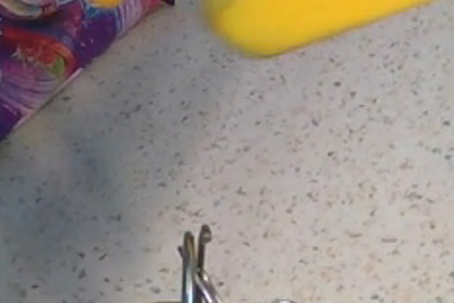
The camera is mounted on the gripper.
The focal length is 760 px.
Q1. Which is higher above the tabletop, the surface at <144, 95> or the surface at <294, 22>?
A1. The surface at <294, 22>.

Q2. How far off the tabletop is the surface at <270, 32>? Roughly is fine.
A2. Approximately 8 inches.

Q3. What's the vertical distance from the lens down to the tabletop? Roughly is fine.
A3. Approximately 11 inches.

